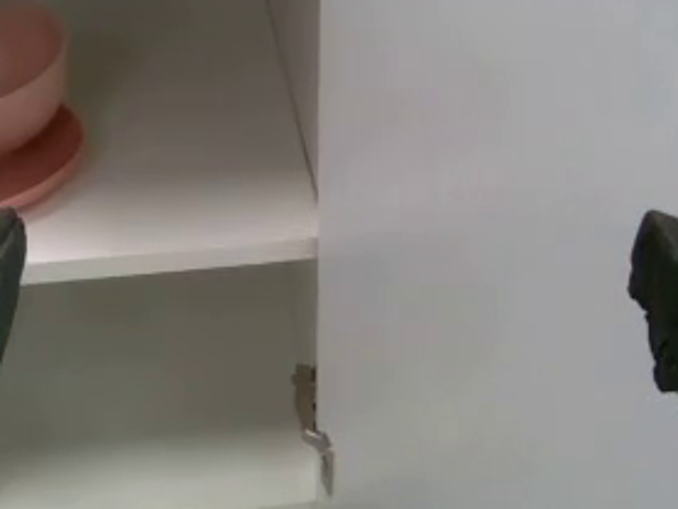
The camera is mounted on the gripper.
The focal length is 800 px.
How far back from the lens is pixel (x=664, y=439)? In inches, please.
8.7 inches.

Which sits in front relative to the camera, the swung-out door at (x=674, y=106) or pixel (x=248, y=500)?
The swung-out door at (x=674, y=106).

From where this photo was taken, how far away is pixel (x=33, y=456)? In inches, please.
27.6 inches.

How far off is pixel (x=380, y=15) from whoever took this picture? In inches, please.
13.5 inches.

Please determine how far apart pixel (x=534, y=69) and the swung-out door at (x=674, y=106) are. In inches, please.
2.2 inches.

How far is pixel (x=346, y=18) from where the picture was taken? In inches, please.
14.9 inches.

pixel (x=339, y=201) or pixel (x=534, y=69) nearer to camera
Pixel (x=534, y=69).

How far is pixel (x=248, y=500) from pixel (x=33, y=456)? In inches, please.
8.0 inches.

